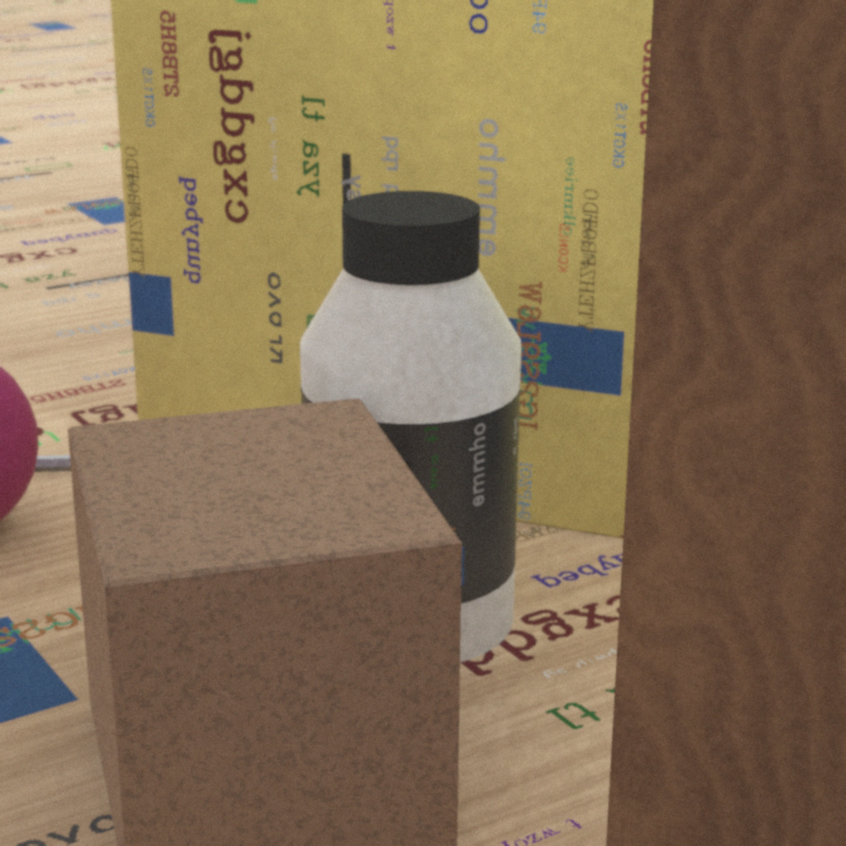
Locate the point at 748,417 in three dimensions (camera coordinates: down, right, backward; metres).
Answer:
(-0.001, 0.039, -0.195)

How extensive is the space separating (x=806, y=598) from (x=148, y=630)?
0.117 meters

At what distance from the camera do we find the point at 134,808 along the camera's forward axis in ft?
0.926

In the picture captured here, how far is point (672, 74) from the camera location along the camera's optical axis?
18.6 centimetres

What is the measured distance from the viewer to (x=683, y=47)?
18.4 centimetres

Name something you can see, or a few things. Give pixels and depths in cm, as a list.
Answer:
- box (268, 630): 27.7 cm

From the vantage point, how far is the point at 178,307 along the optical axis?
0.454m

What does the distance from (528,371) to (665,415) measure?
8.76 inches

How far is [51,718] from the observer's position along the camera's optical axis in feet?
1.144

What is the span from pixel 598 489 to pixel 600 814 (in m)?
0.125

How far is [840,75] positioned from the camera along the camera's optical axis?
0.177m

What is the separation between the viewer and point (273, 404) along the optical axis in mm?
454

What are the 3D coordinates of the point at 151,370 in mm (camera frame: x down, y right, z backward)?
(-15, -77, -464)

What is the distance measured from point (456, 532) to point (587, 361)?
0.078 metres

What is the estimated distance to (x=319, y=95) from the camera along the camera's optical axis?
1.366ft

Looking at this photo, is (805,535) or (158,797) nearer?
(805,535)

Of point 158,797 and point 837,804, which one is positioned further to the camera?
point 158,797

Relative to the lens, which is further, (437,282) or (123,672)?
(437,282)
